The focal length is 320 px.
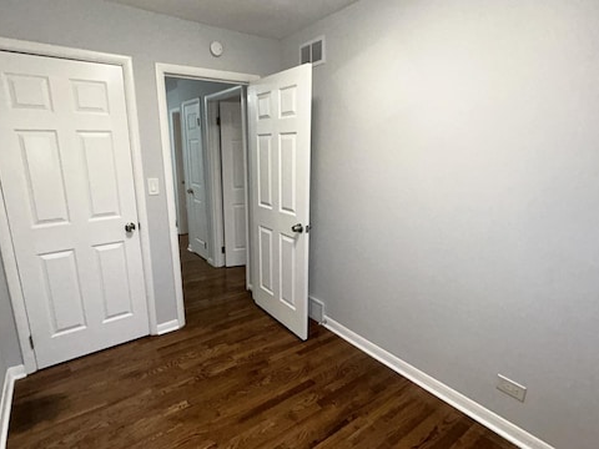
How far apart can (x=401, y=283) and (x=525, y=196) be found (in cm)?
86

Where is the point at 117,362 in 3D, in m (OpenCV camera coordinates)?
(-1.28, 0.97, 2.15)

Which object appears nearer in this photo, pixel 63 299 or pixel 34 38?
pixel 34 38

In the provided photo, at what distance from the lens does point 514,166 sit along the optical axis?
1599 millimetres

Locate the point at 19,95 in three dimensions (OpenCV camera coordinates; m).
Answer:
(-1.63, -0.75, 1.72)

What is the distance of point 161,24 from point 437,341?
273 centimetres

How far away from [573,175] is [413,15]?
115 cm

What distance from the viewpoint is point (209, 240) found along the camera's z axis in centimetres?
405

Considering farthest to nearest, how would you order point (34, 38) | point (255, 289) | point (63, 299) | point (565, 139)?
point (255, 289)
point (63, 299)
point (34, 38)
point (565, 139)

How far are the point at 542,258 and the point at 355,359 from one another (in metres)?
1.30

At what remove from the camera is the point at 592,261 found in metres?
1.45

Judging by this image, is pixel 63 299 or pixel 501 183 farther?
pixel 63 299

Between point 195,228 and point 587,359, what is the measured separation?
13.1ft

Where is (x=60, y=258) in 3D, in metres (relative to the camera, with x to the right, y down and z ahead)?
(-1.59, 0.23, 2.00)

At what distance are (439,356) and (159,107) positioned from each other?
2.45 m

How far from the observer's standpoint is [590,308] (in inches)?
58.2

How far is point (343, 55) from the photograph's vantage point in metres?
2.25

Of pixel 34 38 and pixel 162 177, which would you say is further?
pixel 162 177

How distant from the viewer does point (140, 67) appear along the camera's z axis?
6.88ft

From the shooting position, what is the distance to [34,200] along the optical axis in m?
1.85

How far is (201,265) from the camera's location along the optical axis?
4070mm

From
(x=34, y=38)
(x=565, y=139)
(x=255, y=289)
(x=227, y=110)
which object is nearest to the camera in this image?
(x=565, y=139)

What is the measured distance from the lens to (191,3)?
1.99m
